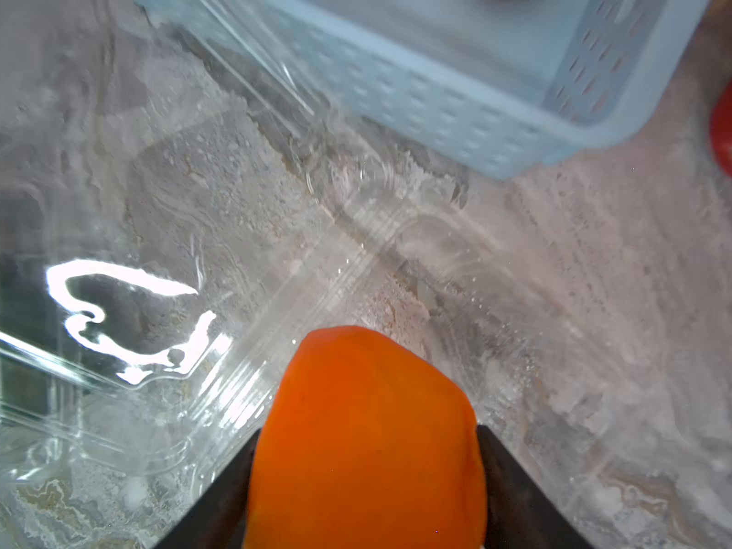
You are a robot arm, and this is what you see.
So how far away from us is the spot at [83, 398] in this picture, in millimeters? 203 mm.
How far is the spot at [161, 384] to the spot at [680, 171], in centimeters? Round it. 33 cm.
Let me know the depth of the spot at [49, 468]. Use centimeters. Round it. 21 cm.
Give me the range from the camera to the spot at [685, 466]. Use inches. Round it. 7 in.
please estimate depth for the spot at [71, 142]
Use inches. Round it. 8 in.
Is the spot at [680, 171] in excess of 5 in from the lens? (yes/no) Yes.
